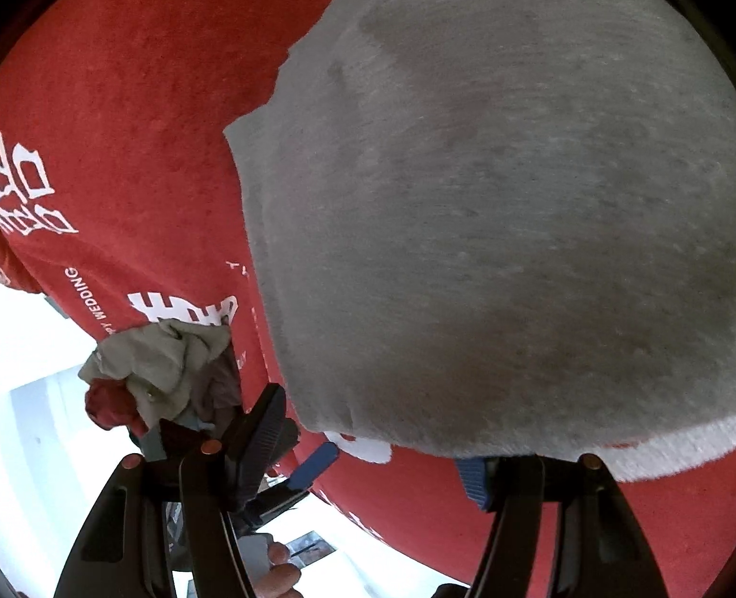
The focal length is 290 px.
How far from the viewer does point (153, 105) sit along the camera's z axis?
0.541ft

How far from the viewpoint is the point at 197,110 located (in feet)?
0.638

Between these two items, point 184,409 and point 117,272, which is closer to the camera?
point 117,272

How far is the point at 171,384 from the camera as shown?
2.296ft

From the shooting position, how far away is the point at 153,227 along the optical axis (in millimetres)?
322

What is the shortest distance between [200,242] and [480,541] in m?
0.488

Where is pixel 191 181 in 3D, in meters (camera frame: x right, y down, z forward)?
(-0.203, -0.140, 0.276)

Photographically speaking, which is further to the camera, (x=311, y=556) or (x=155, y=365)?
(x=311, y=556)

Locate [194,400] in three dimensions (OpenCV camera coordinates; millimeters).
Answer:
(-508, 291, 708)

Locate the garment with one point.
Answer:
[487,227]

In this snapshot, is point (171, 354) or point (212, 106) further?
point (171, 354)

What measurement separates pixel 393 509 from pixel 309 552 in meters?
3.483

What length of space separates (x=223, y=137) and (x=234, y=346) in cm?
59.5

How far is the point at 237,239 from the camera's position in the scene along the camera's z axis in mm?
418

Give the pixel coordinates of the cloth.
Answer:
[106, 132]

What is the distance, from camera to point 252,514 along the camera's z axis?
0.504ft

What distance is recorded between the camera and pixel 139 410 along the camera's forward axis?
68.2 centimetres

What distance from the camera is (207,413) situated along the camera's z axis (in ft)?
2.363

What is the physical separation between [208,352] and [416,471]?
74.0 cm
